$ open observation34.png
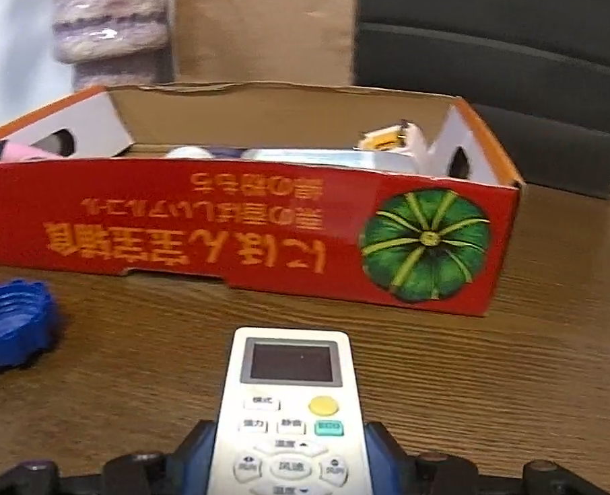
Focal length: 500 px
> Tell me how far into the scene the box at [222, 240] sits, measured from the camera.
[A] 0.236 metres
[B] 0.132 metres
A
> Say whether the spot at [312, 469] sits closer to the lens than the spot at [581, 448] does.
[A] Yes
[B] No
A
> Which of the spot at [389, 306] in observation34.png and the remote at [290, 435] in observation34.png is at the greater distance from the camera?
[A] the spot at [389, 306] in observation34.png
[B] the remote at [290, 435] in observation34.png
A
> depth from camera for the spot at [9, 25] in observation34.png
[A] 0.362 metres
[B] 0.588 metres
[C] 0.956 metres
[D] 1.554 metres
B
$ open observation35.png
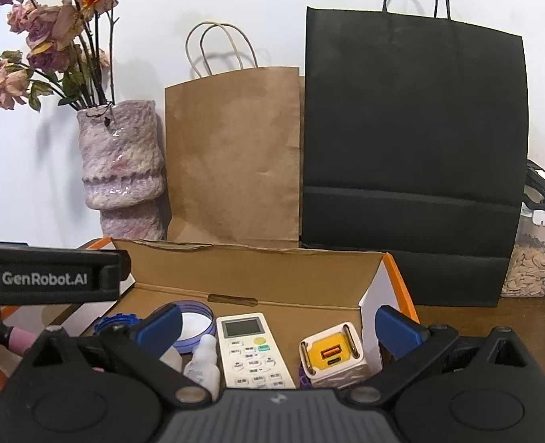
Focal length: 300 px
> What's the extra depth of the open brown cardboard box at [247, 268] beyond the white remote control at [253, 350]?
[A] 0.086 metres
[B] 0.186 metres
A
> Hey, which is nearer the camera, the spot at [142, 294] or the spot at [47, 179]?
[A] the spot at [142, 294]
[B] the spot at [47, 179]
A
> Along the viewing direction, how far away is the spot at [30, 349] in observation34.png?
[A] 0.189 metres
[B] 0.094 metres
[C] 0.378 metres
A
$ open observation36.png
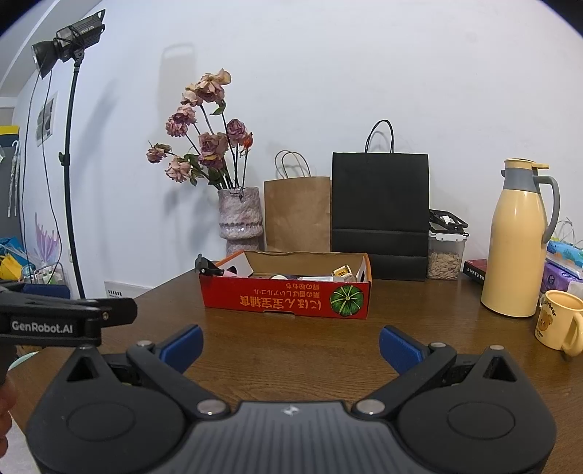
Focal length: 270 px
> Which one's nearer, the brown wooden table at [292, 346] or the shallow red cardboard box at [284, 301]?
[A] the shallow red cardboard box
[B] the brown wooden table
B
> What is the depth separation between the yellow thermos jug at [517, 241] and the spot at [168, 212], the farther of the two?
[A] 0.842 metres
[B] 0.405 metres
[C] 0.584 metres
C
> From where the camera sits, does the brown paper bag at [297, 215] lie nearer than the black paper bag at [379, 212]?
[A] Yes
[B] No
B
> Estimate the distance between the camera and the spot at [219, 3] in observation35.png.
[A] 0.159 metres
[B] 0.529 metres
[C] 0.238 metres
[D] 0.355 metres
D
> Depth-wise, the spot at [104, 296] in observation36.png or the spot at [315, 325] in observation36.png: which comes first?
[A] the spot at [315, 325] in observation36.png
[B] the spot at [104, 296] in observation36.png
A
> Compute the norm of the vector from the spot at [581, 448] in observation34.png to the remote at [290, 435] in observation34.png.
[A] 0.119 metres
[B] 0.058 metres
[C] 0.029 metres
A
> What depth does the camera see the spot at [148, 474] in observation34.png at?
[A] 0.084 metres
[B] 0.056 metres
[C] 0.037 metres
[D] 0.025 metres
A
